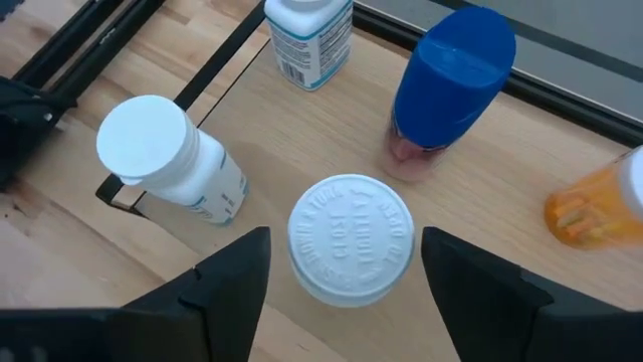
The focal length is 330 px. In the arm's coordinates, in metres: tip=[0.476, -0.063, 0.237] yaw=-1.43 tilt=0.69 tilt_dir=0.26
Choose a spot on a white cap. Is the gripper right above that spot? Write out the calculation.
White cap: at (351, 240)
Spot straight below the gripper: (350, 238)
Gap right in the picture ~ 0.001 m
Gap up in the picture ~ -0.001 m
Picture right, in the arm's axes = (cos(yaw), sin(yaw)) = (cos(-1.43), sin(-1.43)) = (0.140, -0.990)
Picture up, in the arm's axes = (-sin(yaw), cos(yaw)) = (0.990, 0.140)
Move = gap right * picture right + gap up * picture up = 0.001 * (0.140, -0.990) + (-0.001) * (0.990, 0.140) = (-0.001, -0.001) m
Target = tip + move = (0.476, -0.063) + (-0.001, -0.001) = (0.475, -0.064) m
Length of the move = sqrt((-0.001)**2 + (-0.001)**2) = 0.001 m
Lined up (within 0.02 m)? 0.001 < 0.02, so yes
